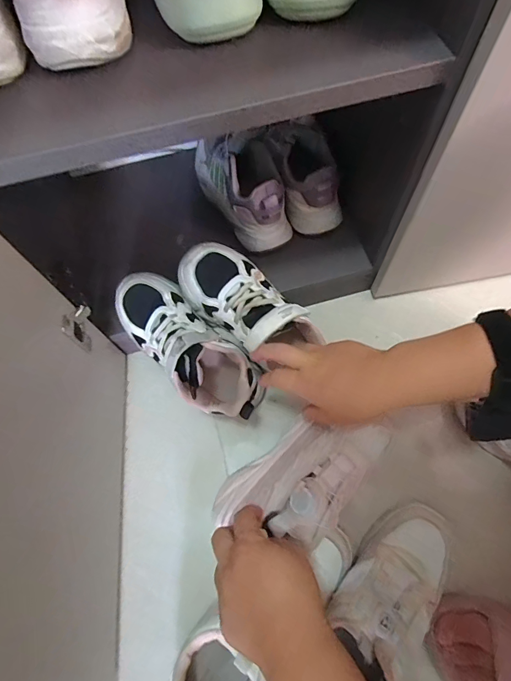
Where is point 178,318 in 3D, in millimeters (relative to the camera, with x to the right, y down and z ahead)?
(-94, -26, 452)

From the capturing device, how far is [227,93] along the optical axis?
292 mm

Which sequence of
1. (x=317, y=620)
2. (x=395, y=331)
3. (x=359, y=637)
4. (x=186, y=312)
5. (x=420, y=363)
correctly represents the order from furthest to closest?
(x=395, y=331), (x=186, y=312), (x=359, y=637), (x=420, y=363), (x=317, y=620)

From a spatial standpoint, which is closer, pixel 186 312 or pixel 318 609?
pixel 318 609

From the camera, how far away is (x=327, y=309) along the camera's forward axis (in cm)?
59.2

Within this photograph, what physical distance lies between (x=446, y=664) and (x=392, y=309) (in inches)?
17.41

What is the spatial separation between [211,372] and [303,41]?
0.361 m

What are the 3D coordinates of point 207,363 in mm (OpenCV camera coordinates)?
(-65, 32, 507)

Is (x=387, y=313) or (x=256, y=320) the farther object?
(x=387, y=313)

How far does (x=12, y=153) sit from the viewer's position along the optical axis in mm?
270

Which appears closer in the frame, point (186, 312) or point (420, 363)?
point (420, 363)

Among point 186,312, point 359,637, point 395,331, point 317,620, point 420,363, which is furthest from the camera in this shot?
point 395,331

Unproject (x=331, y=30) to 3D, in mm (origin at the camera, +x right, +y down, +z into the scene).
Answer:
(63, -257, 315)

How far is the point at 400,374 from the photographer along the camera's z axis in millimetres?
315

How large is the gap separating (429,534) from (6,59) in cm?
59.1

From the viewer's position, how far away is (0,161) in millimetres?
269

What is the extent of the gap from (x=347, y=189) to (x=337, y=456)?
370 millimetres

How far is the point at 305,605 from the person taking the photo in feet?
0.843

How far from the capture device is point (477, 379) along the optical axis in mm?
281

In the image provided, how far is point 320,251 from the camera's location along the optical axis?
563 millimetres

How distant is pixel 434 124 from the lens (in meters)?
0.446

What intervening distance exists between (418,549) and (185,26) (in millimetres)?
538

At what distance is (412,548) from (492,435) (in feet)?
0.568
